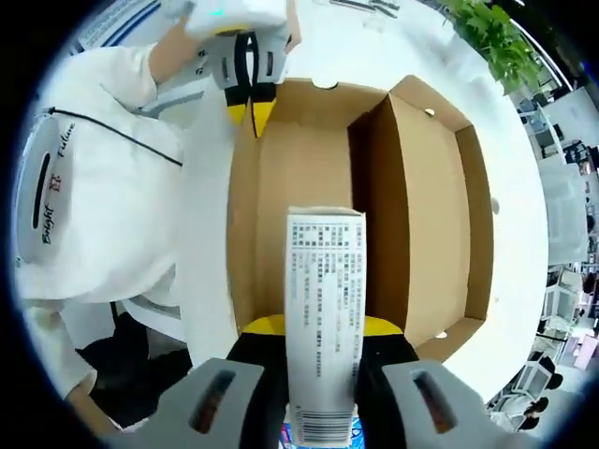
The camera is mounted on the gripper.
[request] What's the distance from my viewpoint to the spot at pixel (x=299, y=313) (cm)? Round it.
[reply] 6 cm
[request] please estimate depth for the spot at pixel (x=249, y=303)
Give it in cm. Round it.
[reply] 19 cm
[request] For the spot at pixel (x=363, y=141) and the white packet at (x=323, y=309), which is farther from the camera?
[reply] The spot at pixel (x=363, y=141)
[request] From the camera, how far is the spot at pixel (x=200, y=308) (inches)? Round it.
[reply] 9 in
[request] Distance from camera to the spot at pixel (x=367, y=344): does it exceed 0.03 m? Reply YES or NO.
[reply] YES
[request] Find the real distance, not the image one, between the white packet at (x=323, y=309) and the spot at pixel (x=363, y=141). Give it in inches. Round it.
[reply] 10 in
